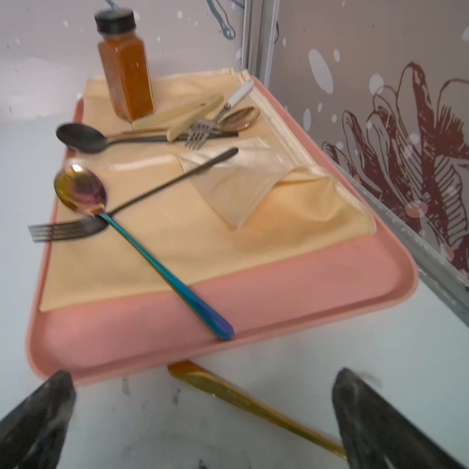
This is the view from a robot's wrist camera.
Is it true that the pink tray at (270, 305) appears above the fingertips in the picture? Yes.
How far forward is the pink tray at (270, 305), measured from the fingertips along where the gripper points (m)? 0.08 meters more.
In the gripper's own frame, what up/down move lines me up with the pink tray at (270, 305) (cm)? Go 4 centimeters down.
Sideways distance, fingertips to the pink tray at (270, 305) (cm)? Looks like 5 centimeters right.
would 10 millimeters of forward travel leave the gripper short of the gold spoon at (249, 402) Yes.
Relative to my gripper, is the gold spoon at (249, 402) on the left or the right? Looks like right.
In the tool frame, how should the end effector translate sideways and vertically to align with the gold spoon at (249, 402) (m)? You'd move 0.03 meters right and 0.06 meters down.
